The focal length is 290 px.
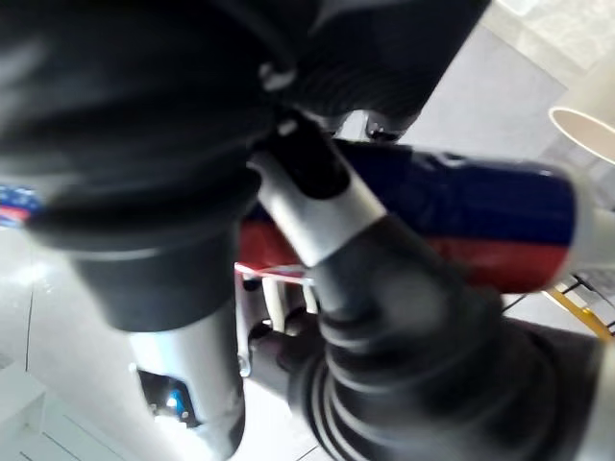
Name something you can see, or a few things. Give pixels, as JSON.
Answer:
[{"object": "tube", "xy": [453, 221]}]

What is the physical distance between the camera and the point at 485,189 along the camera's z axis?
110 millimetres

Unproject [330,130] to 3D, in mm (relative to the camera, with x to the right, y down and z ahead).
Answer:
(10, -38, 98)

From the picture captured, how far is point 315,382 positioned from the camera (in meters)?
0.131

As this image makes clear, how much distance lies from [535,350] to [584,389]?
1.5cm

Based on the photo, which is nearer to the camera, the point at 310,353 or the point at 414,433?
the point at 414,433

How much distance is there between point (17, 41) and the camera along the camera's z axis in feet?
0.114

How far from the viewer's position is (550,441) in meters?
0.075

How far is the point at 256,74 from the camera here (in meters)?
0.053

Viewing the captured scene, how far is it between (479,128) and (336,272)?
60.3 cm

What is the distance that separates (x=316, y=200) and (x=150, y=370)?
0.060m

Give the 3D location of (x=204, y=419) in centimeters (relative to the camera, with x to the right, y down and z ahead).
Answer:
(-2.7, 4.9, 7.9)

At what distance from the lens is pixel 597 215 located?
0.115m

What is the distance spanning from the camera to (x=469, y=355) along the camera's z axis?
75mm

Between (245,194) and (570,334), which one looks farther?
(570,334)

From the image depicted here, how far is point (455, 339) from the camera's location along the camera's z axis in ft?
0.242

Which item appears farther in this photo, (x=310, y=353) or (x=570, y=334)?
(x=310, y=353)

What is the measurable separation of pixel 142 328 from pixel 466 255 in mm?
111
